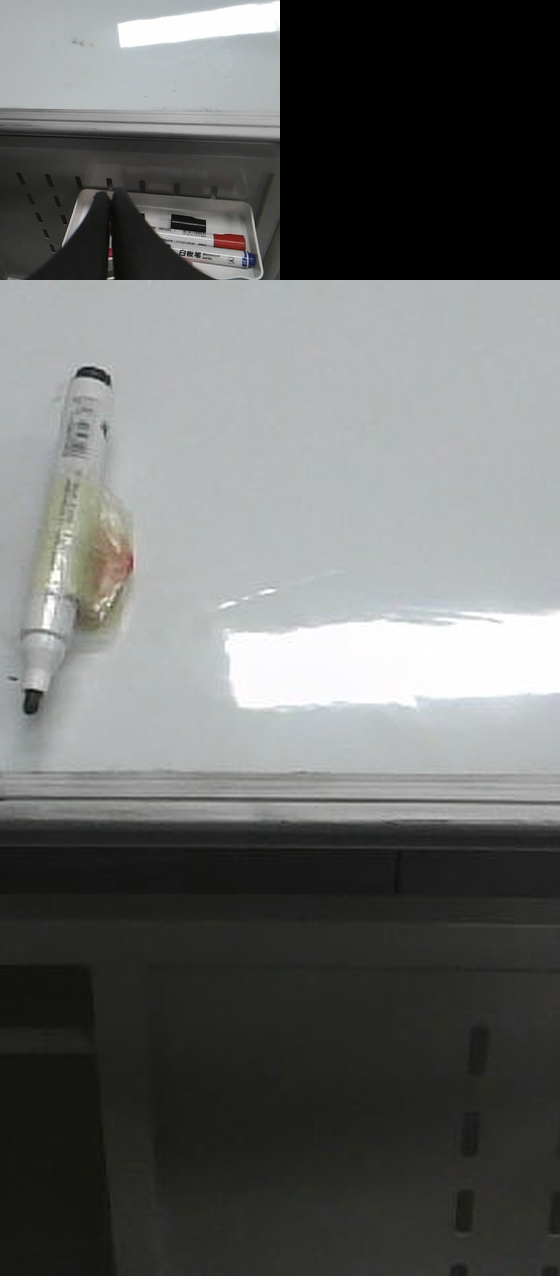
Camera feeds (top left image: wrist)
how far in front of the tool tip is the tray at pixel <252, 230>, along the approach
14.6 cm.

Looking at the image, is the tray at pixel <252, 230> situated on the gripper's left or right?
Right.

